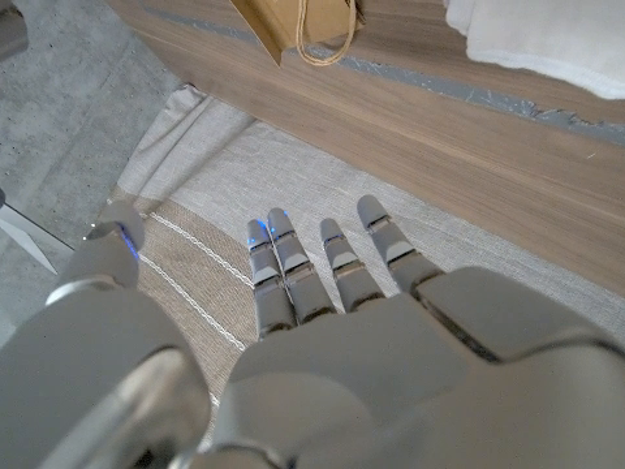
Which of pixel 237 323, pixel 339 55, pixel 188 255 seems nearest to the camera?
pixel 339 55

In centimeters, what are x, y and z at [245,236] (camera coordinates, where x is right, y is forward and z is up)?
(-15.2, 63.0, -0.4)

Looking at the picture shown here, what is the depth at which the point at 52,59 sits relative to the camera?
2.002 feet

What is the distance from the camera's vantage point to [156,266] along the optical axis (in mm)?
689

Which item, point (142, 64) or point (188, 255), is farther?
point (142, 64)

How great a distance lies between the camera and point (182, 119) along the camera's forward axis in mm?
802

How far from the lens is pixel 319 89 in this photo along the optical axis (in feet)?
1.35

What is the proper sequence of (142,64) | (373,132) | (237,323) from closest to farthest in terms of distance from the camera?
(373,132) → (237,323) → (142,64)

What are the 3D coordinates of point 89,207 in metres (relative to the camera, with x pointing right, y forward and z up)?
(-0.664, 0.794, 0.073)

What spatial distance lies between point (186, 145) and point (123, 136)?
0.20m

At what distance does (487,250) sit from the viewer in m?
0.47

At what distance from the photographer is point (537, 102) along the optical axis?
24.0 centimetres

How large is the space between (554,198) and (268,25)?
340mm

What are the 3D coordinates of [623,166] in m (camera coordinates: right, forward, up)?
(0.232, 0.247, 0.047)

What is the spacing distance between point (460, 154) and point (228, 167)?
1.685 ft

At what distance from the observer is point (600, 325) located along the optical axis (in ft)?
1.35

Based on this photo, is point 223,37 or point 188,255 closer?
point 223,37

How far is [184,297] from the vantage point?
2.096ft

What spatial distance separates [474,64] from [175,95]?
0.81 meters

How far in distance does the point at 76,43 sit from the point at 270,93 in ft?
1.70

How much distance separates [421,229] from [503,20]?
346mm

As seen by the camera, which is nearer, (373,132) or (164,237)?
(373,132)

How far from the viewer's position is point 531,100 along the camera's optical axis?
0.795 ft
